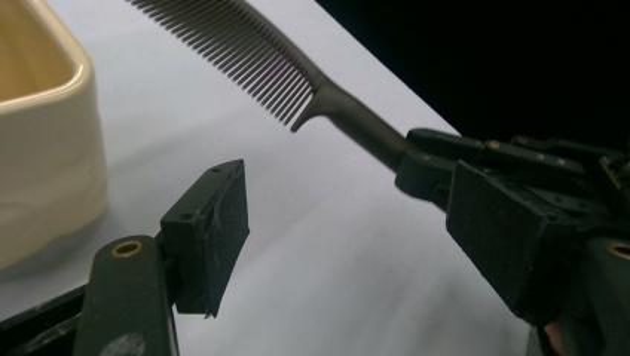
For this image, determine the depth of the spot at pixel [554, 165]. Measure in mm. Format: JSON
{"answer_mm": 168}
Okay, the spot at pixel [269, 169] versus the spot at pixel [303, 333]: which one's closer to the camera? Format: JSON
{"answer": "spot at pixel [303, 333]"}
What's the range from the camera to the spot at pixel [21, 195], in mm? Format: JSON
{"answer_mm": 124}
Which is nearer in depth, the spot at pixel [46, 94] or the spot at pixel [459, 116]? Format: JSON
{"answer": "spot at pixel [46, 94]"}
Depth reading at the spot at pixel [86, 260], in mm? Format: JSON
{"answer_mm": 178}
